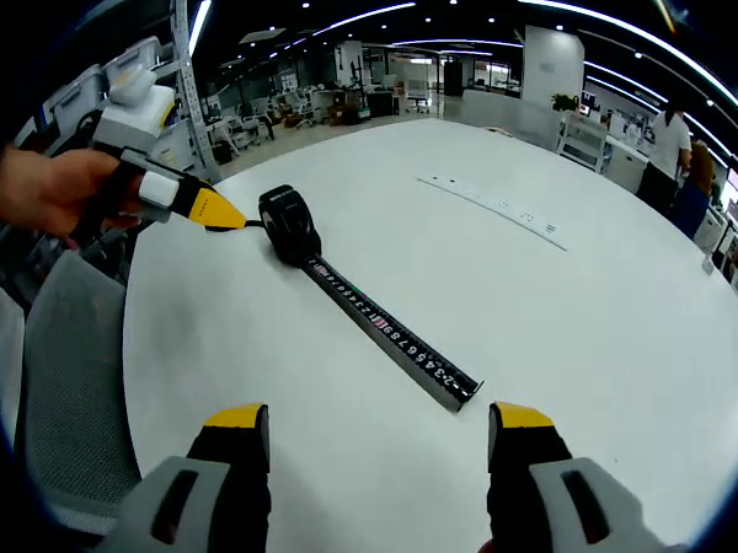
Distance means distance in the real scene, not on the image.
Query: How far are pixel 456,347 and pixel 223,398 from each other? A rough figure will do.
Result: 218 mm.
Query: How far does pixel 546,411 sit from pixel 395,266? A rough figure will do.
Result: 219 mm.
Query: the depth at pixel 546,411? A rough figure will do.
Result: 158 mm.
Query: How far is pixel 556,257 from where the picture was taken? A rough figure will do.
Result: 288 mm.
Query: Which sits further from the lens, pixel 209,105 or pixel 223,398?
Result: Pixel 209,105.
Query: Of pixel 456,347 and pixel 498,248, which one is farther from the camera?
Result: Pixel 498,248.
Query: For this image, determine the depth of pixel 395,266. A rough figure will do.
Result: 296 mm.
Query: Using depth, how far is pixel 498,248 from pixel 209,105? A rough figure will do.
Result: 5899 mm.
